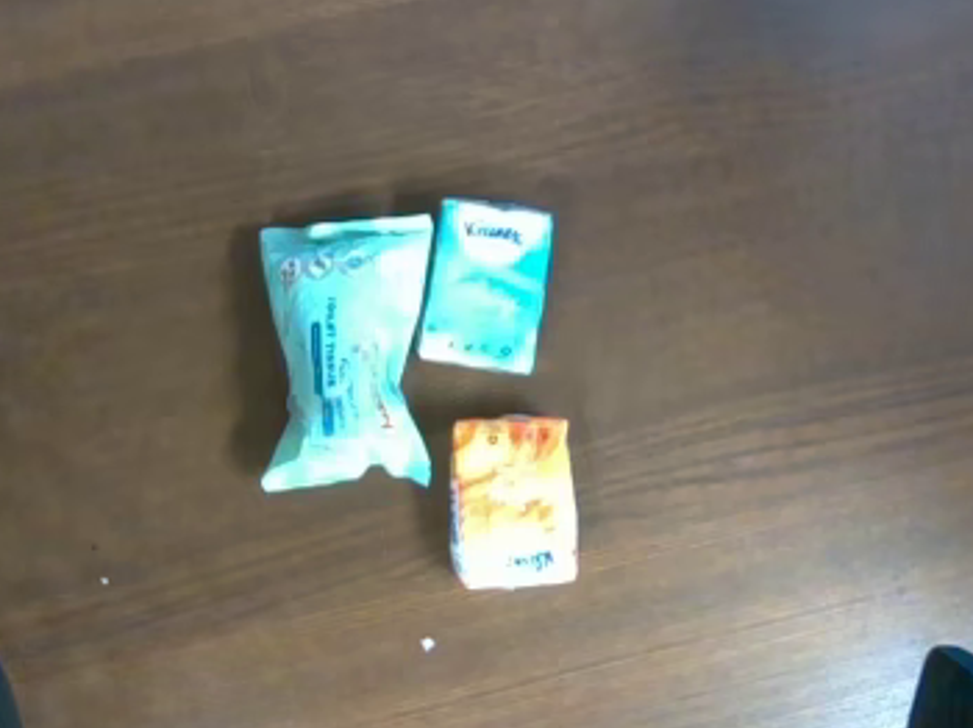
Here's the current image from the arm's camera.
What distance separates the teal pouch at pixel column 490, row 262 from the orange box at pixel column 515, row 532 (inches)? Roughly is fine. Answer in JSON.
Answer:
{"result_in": 5}
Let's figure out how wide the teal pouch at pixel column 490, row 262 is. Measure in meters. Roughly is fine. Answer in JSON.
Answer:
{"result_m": 0.05}
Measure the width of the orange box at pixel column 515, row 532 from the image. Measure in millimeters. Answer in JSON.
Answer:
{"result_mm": 54}
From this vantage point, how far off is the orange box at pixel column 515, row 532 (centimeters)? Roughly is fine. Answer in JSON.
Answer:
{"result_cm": 40}
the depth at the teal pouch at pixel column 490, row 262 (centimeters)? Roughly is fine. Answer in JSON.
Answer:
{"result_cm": 41}
